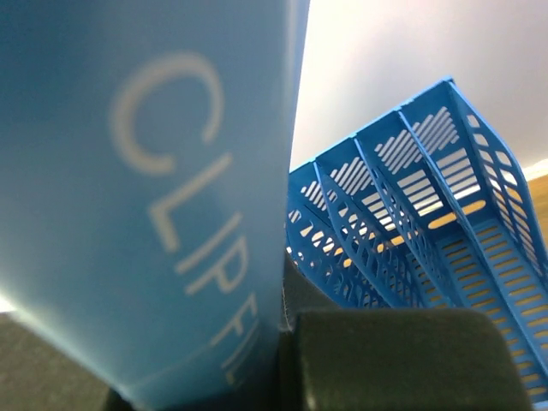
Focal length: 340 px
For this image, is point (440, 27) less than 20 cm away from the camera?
No.
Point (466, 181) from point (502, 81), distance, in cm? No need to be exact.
12 cm.
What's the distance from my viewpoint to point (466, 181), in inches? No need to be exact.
17 in.
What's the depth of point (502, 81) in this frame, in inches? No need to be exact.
16 in.
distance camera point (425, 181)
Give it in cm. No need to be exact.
43 cm.
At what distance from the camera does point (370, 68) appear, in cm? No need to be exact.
39 cm.
